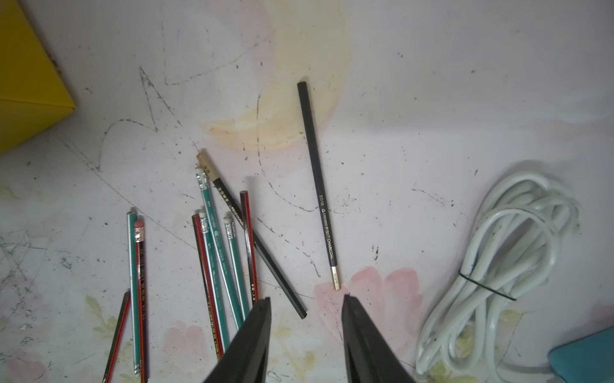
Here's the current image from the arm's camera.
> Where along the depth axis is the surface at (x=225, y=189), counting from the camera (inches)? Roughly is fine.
8
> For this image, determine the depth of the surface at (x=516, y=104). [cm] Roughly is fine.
17
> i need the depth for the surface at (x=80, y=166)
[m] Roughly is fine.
0.20
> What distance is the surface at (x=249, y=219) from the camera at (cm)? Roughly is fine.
19
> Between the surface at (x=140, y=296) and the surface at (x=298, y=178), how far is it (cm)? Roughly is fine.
20
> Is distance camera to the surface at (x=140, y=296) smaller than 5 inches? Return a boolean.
false
